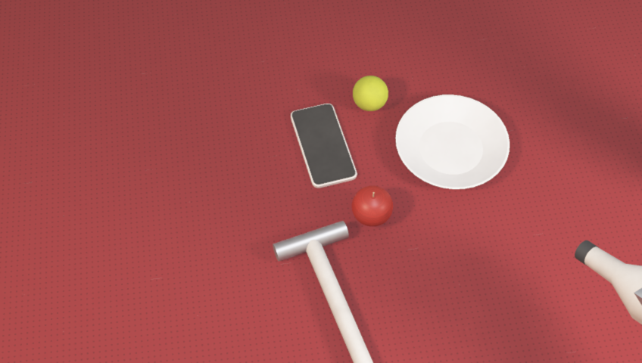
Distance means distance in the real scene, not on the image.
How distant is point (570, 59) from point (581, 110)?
4.11 inches

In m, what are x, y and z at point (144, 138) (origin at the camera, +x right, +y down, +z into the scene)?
(-0.280, -0.068, 1.584)

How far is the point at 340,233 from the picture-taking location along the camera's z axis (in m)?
1.470

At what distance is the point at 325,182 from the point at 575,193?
0.384 meters

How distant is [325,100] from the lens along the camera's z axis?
5.333 feet

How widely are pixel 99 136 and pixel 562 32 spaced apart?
79.3 cm

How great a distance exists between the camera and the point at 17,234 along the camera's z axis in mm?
1493

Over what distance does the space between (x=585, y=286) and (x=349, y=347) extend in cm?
36.1

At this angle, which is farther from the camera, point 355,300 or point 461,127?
point 461,127

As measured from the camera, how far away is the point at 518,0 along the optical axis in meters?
1.740

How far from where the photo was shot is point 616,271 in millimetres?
1303

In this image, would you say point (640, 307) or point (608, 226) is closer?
point (640, 307)

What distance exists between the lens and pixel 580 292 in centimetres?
144.7

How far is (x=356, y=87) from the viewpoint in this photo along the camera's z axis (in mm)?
1584

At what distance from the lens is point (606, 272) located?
4.315 ft

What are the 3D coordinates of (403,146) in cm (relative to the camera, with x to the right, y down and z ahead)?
(12.9, -5.5, 155.7)

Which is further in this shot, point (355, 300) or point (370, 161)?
point (370, 161)
